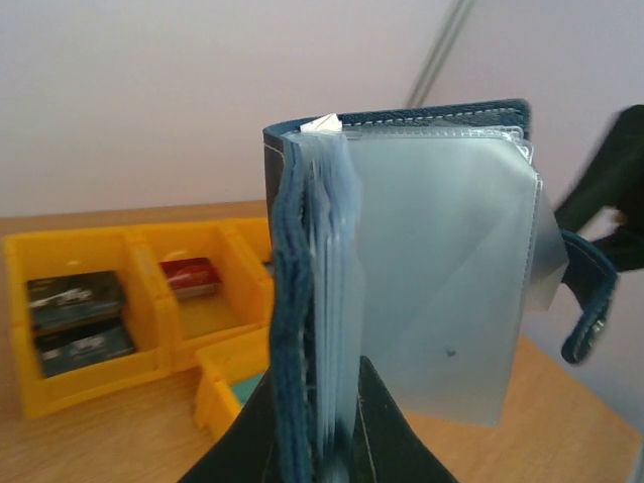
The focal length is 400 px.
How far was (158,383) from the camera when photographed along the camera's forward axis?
406 mm

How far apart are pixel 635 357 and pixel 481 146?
2.499ft

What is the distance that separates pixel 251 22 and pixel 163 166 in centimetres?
25.1

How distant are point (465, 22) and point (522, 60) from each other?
0.472 ft

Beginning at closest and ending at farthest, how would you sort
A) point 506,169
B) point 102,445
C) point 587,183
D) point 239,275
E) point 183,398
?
point 506,169 < point 587,183 < point 102,445 < point 183,398 < point 239,275

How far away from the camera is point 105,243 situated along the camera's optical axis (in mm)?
450

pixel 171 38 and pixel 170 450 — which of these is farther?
pixel 171 38

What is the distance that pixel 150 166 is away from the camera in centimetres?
59.9

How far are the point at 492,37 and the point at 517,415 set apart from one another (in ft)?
2.199

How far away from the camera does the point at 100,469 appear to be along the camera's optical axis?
32.8cm

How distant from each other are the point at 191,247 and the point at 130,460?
10.34 inches

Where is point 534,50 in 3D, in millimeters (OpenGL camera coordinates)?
(384, 346, -708)

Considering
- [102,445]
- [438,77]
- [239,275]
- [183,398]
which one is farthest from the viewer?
[438,77]

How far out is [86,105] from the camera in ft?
1.614

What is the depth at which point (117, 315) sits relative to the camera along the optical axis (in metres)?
0.448

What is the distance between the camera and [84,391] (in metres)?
0.346

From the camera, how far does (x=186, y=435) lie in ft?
1.230

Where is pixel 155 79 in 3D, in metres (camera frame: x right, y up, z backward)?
(-0.224, 0.218, -0.526)

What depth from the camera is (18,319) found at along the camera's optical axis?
32.4 cm

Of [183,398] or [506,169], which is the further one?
[183,398]

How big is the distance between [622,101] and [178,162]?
718mm

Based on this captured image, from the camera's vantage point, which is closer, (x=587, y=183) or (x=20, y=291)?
(x=587, y=183)

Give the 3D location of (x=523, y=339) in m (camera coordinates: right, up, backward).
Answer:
(0.371, -0.180, -0.727)
